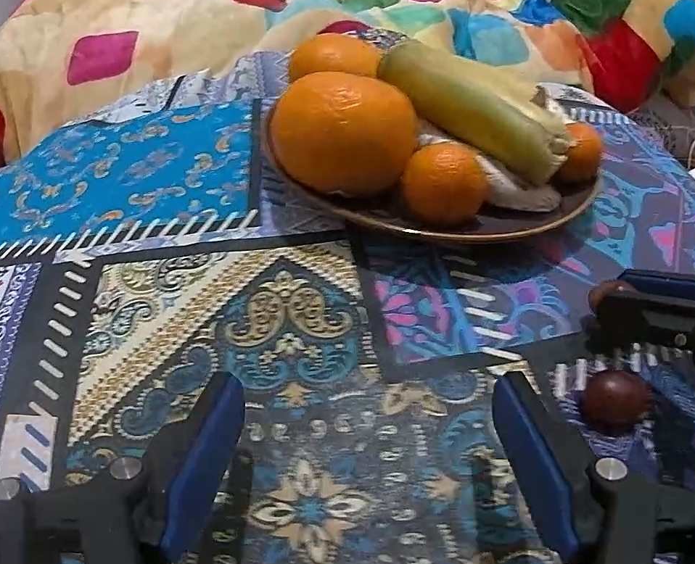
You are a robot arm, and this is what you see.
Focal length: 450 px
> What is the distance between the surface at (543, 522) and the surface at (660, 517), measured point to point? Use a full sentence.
distance from the surface at (543, 522) to the surface at (660, 517) is roughly 2.4 cm
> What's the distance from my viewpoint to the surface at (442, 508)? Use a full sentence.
From where the picture was taken, the surface at (442, 508) is about 12.5 cm away.
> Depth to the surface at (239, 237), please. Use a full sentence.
The picture puts the surface at (239, 237) at a depth of 20.4 cm.
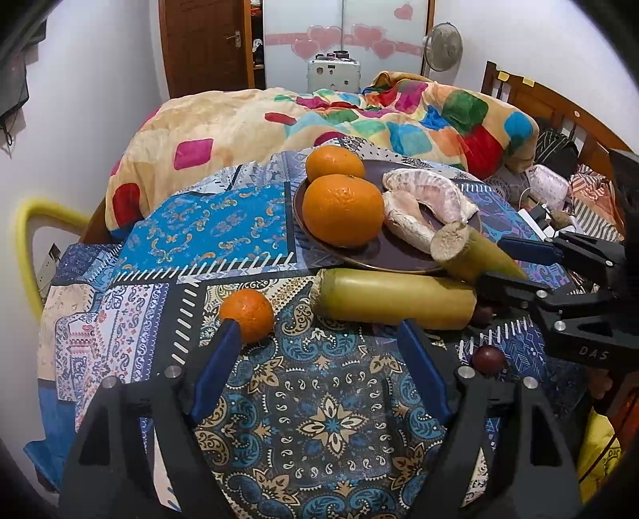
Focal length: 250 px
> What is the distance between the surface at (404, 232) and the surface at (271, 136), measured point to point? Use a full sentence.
distance from the surface at (404, 232) to the surface at (271, 136) is roughly 40.8 cm
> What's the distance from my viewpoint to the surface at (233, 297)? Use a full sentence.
From where the picture was taken, the surface at (233, 297) is about 15.1 cm away.
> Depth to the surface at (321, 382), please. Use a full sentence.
The picture puts the surface at (321, 382) at a depth of 13.9 cm.
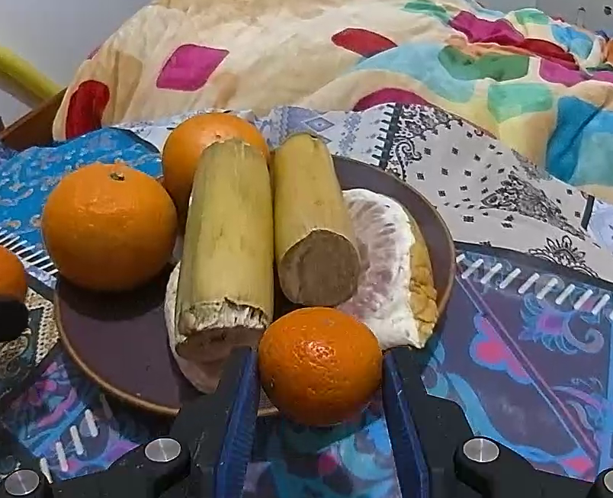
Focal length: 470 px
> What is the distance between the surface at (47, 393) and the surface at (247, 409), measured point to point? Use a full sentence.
distance from the surface at (47, 393) to the surface at (247, 409) is roughly 13.8 cm
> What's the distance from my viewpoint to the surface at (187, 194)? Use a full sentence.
From where the picture was taken, the surface at (187, 194) is about 25.2 cm away.
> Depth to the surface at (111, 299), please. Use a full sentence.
The picture puts the surface at (111, 299) at a depth of 21.7 cm.
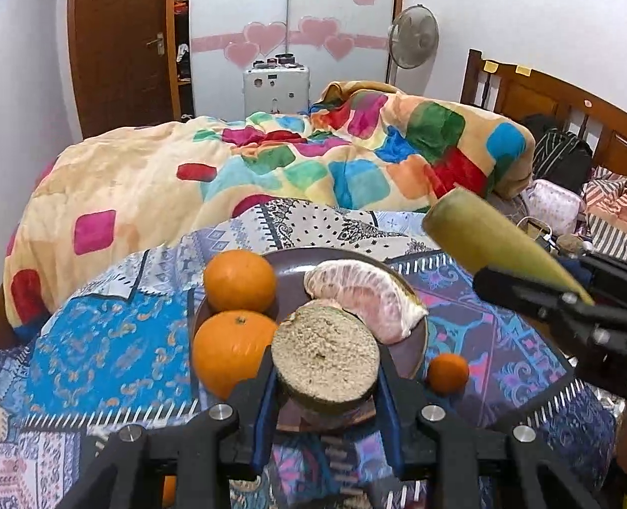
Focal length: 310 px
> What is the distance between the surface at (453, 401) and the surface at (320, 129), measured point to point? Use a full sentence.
distance from the surface at (453, 401) to the surface at (320, 129) is roughly 95.5 cm
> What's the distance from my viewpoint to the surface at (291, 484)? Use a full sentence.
From where the picture was taken, the surface at (291, 484) is about 15.9 cm away.
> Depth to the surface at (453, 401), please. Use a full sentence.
The picture puts the surface at (453, 401) at a depth of 20.3 cm.
